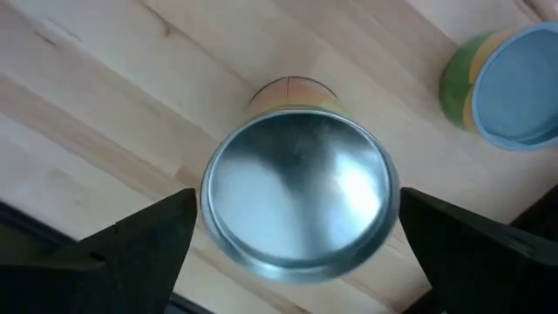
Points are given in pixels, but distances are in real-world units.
Measured point to point, the point at (391, 51) and the point at (448, 164) are 88 millimeters apart.
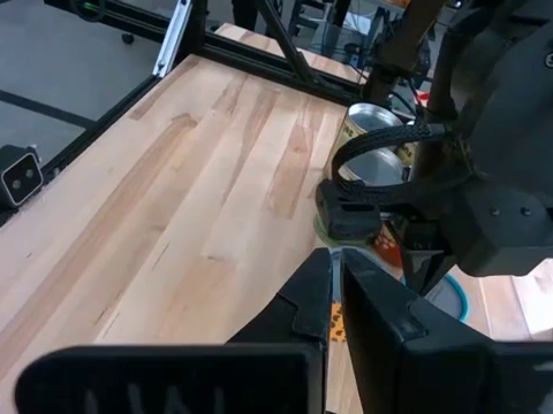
Measured point to point, the point at (399, 190) and the point at (373, 93) are 502 millimeters apart.
